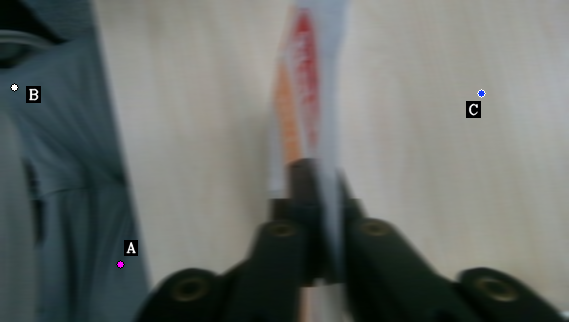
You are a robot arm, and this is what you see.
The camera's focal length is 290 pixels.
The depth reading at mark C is 268 mm.
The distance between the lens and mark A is 328 mm.
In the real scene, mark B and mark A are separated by 239 mm, point to point.
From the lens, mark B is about 335 mm away.
